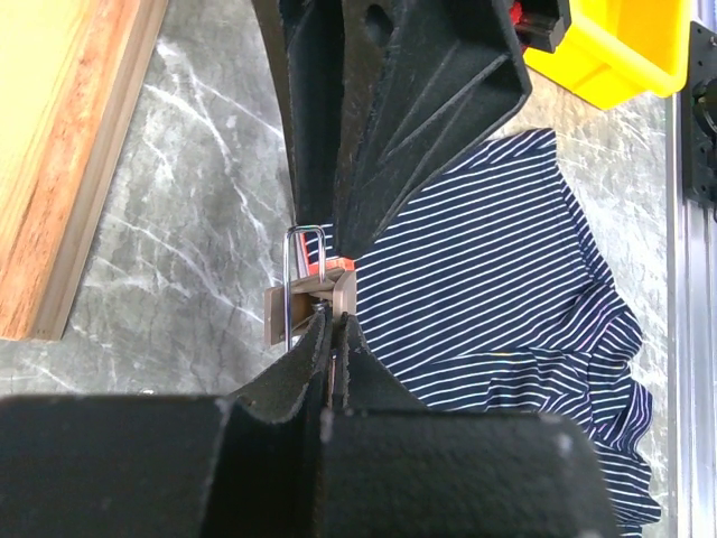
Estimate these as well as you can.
What distance separates the surface at 687,441 from the camera? -> 36.3 cm
How much distance separates the camera from the surface at 411,252? -> 29.3 cm
What's the spatial distance between the surface at 272,138 and the surface at 513,406? -> 23.5 cm
what's the gap in depth from the surface at 342,29 to the surface at 457,339 -> 16.4 cm
